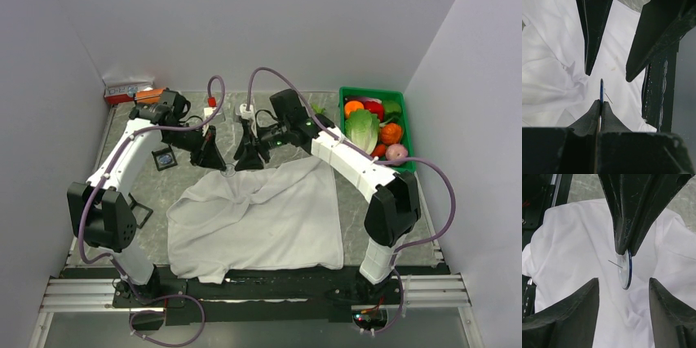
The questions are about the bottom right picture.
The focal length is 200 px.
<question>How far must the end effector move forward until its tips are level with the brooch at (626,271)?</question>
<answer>Around 13mm</answer>
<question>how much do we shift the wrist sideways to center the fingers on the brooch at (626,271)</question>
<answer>Right by 2mm</answer>
